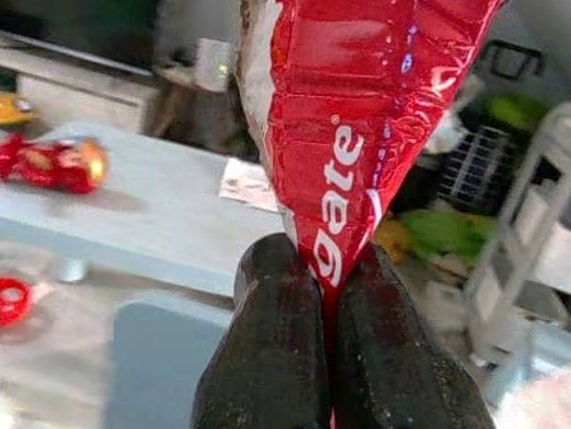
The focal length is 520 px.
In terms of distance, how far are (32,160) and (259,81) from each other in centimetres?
93.2

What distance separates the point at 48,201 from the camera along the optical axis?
0.916 m

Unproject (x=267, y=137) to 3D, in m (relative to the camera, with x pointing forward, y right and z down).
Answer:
(0.091, -0.003, -0.014)

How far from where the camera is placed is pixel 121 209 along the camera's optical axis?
3.136 feet

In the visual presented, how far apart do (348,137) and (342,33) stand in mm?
18

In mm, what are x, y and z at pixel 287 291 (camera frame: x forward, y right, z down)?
(72, 0, 11)

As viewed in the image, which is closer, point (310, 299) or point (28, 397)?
point (310, 299)

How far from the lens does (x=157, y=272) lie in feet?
2.837

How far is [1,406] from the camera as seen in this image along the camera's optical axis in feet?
3.381

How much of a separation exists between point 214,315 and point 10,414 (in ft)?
2.581

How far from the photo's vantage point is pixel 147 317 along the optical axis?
48.1 cm

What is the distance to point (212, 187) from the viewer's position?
1.121 metres

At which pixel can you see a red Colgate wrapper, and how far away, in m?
(358, 81), 0.086 m

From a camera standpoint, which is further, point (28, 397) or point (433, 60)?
point (28, 397)

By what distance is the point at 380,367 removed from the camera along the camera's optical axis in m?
0.062

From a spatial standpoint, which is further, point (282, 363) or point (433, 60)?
point (433, 60)

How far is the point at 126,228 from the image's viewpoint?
35.83 inches

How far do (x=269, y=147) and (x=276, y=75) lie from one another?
0.52 inches
